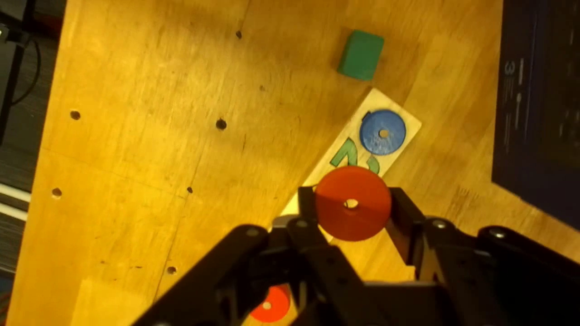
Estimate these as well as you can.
> Measure the straight-line distance from pixel <463, 240> to the orange round disc at <355, 224>. [centimeters]
5.4 centimetres
> How far is pixel <334, 50> located from pixel <244, 150>, in centimeters?
11.7 centimetres
> Give the depth of pixel <334, 50> relative to the camera. [centimeters]
27.8 centimetres
> hey which is further back, pixel <561, 71> or the orange round disc at <355, 224>
Pixel <561, 71>
> Is pixel <463, 240> nearer the camera than pixel <255, 110>, or is it the reverse?
Pixel <463, 240>
> Which of the two, pixel <42, 104> or pixel <361, 213>, is further from the camera?
Pixel <42, 104>
> I'd like the distance from the camera to pixel <244, 150>. [centimeters]
30.3 centimetres
